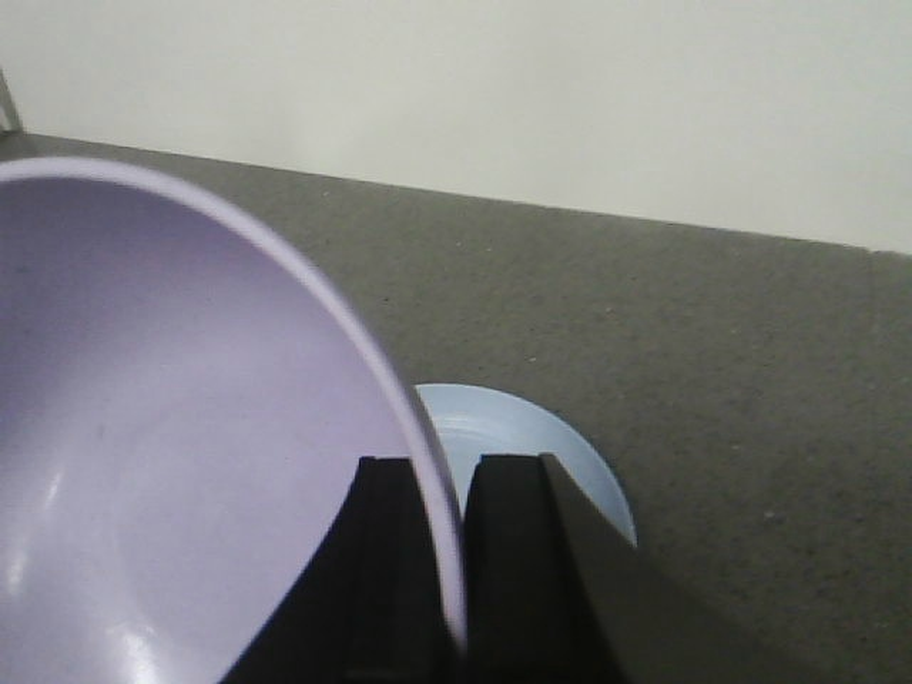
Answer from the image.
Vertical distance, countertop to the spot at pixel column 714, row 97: 5 inches
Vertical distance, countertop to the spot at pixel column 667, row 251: 0 inches
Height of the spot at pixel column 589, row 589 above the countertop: 11 inches
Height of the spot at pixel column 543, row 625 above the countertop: 11 inches
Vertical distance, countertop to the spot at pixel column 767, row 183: 2 inches
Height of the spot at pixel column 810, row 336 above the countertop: 0 inches
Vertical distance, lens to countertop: 14 inches
